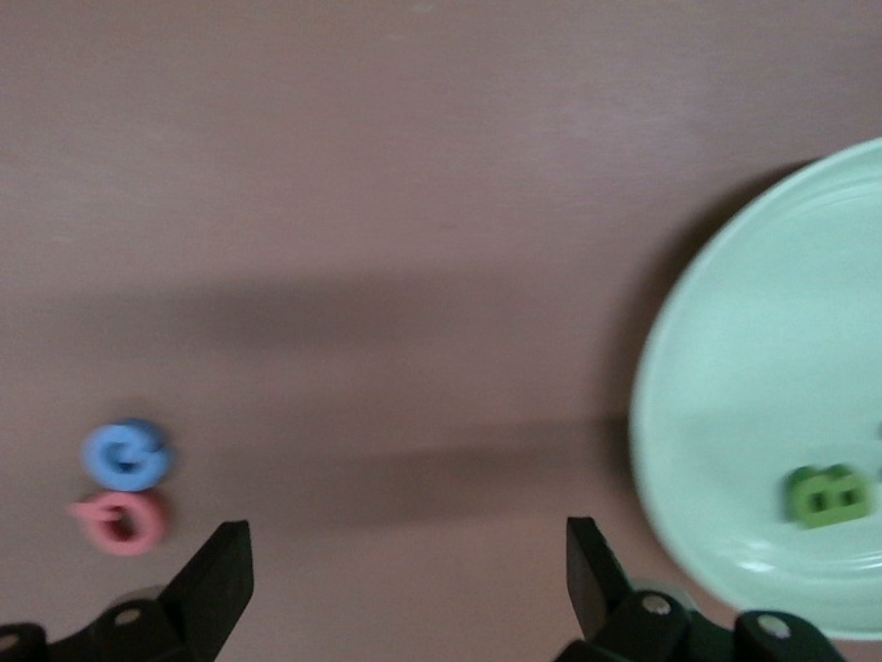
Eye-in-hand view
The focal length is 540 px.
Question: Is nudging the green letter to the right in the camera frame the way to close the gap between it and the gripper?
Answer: no

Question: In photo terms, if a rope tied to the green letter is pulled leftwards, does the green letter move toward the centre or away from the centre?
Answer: toward the centre

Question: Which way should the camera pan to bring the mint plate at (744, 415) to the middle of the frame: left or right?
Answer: right

